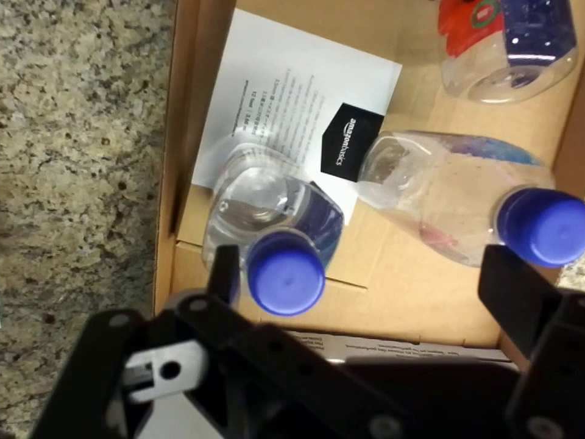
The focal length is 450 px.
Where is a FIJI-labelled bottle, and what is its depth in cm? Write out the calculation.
Location: (459, 188)
Endpoints: (461, 262), (492, 139)
Size in pixels = √((492 - 461)² + (262 - 139)²) = 127 px
Real size ≈ 6.5 cm
Distance = focal length × real size / size in pixels = 450 × 6.5 / 127 = 23.0 cm
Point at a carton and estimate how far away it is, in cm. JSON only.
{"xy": [402, 296], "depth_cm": 40.3}
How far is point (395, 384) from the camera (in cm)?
8.9
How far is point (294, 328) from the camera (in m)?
0.404
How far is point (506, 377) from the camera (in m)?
0.091
